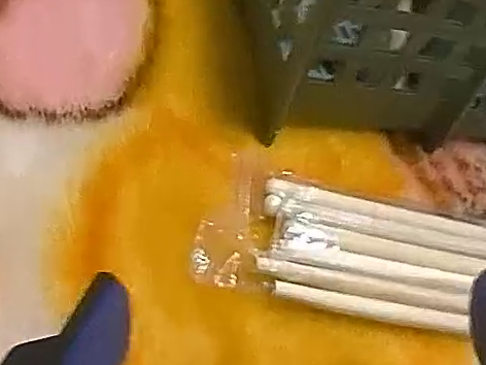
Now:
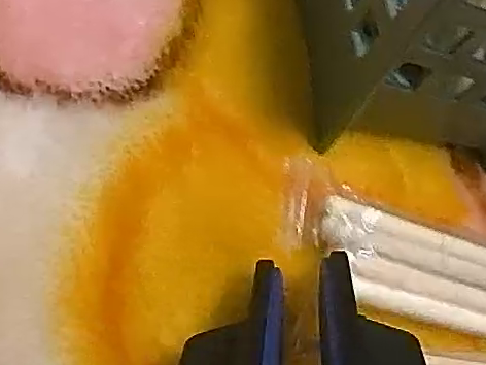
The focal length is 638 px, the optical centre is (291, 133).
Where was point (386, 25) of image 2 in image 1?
[298, 31]
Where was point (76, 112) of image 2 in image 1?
[61, 128]
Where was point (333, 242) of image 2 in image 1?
[274, 215]
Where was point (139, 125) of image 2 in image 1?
[112, 133]
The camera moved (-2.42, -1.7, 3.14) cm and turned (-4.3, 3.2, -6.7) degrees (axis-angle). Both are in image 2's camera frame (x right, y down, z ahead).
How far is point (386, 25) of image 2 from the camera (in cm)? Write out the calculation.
Same point in image 1: (298, 31)
Lens distortion: small
Without the rotation = (298, 31) rotated by (4.3, -3.2, 6.7) degrees = (277, -19)
Shift in x = 277 - 386 = -109 px
Pixels from centre = 277 - 291 = -14 px
Depth = (focal length · move right - pixels from centre · move ahead) / shift = (638 · (-2.42) - (-14) · 3.14) / (-109) = (-1543.96 - (-43.96)) / (-109) = -1500 / (-109) = 13.8 cm
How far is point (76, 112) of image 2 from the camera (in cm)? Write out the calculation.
Same point in image 1: (61, 128)
Lens distortion: too large to triangulate
Depth by eye ≈ 12.7 cm
